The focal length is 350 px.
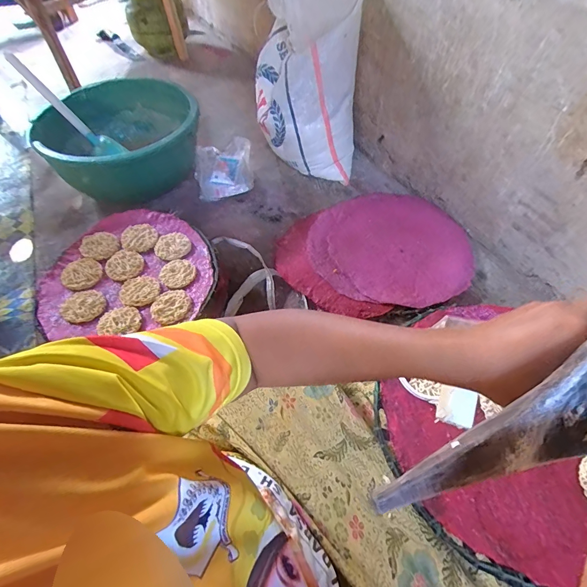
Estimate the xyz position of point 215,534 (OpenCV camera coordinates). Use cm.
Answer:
(-5.6, 17.3, 25.1)

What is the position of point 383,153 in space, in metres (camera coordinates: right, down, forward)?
(0.275, -0.427, 1.068)

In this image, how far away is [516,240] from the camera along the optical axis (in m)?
0.806

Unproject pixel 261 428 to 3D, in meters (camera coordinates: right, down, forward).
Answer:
(-0.046, 0.195, 0.504)

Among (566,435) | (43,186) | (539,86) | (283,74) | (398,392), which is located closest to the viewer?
(566,435)

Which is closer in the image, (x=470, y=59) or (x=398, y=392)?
(x=398, y=392)

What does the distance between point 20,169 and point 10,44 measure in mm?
885

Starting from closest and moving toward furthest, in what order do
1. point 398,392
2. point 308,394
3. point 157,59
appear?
point 398,392, point 308,394, point 157,59

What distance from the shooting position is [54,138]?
0.970 metres

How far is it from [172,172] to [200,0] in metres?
1.203

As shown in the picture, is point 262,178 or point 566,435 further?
point 262,178

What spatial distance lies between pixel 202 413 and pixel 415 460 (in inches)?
11.51

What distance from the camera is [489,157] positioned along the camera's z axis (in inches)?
31.12

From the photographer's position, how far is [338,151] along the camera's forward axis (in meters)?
1.041

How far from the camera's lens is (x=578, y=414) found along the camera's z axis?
195 mm

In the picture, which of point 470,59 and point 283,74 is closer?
point 470,59

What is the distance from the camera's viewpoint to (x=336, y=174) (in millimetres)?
1071

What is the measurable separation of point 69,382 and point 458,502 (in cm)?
42.7

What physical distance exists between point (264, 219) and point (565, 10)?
2.382 feet

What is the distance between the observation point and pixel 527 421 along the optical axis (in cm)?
19.2

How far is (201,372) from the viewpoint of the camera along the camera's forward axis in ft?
0.895

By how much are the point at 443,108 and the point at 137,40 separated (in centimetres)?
134.2

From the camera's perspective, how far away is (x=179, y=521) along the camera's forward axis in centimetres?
21.6
